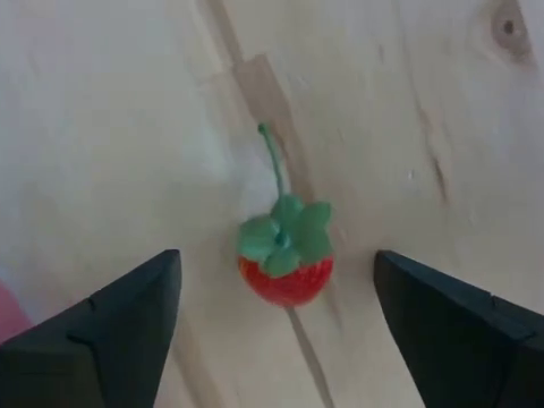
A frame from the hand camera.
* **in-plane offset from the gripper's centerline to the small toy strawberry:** left 0.3 cm, up 1.2 cm
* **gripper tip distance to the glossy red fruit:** 1.1 cm
